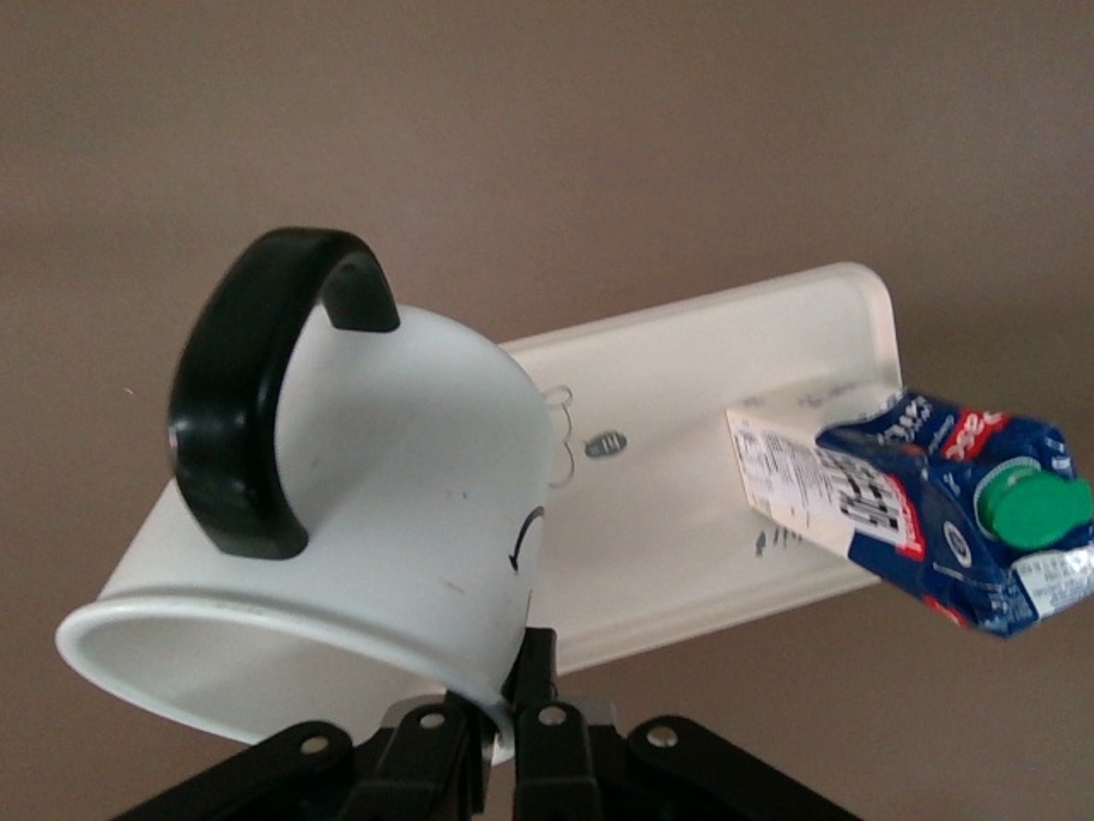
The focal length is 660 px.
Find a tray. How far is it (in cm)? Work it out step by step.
Position in the image: (658, 556)
Endpoints: (672, 305), (748, 619)
Span in pixels = sqrt((748 - 672)**2 + (619 - 305)**2) = 323 px
Actual span ~ 22.3 cm
Depth = focal length * actual span / span in pixels = 660 * 22.3 / 323 = 45.6 cm
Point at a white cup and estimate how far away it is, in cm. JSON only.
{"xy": [329, 565], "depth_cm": 10.9}
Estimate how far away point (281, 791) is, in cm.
9.9
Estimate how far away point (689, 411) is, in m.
0.431
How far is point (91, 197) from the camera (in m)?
0.367
